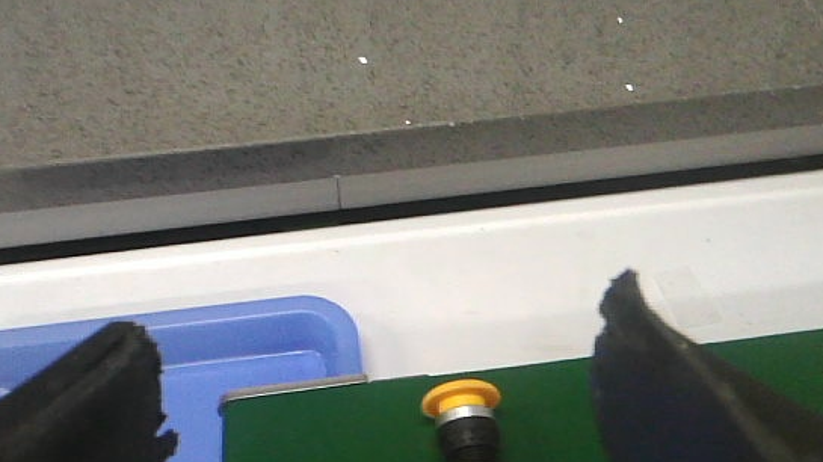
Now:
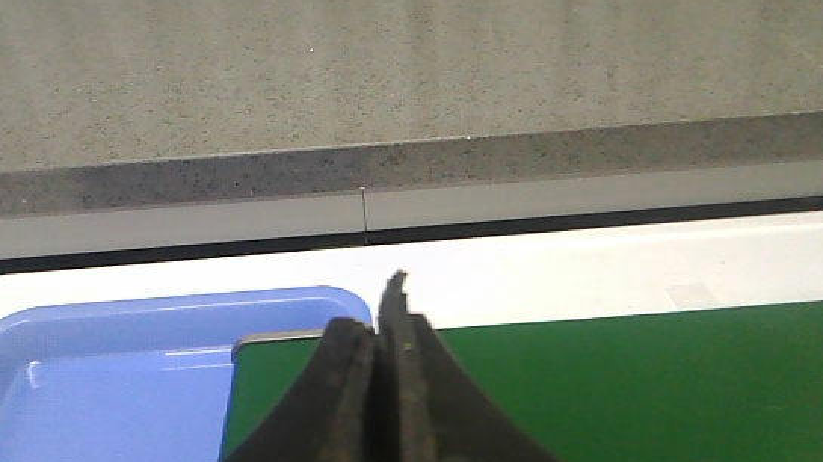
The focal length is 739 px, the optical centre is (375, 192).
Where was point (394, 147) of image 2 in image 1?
[372, 135]
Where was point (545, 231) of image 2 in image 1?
[527, 203]
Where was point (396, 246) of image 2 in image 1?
[372, 227]
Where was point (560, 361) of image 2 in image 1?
[561, 413]
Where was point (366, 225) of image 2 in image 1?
[340, 205]
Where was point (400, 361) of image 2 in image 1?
on the gripper
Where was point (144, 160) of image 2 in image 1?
[92, 160]
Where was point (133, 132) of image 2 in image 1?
[74, 117]
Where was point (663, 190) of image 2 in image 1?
[651, 161]
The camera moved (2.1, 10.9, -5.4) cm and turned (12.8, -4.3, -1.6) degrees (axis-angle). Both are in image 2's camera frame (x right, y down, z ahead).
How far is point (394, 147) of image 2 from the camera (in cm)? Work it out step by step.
In image 1: (372, 135)
Lens distortion: small
Without the rotation = (372, 135) rotated by (-12.8, 4.3, 1.6) degrees = (427, 302)
Disparity in y = 302 - 147 = 155 px
Pixels from centre = 302 - 192 = 110 px
Depth = (focal length × move down - pixels from centre × move ahead) / disparity = (739 × 10.9 - 110 × (-5.4)) / 155 = (8055.1 - (-594)) / 155 = 8649.1 / 155 = 55.8 cm
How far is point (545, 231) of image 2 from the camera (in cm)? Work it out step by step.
In image 1: (527, 203)
Lens distortion: small
Without the rotation = (527, 203) rotated by (-12.8, 4.3, 1.6) degrees = (589, 379)
Disparity in y = 379 - 231 = 148 px
Pixels from centre = 379 - 192 = 187 px
Depth = (focal length × move down - pixels from centre × move ahead) / disparity = (739 × 10.9 - 187 × (-5.4)) / 148 = (8055.1 - (-1009.8)) / 148 = 9064.9 / 148 = 61.2 cm
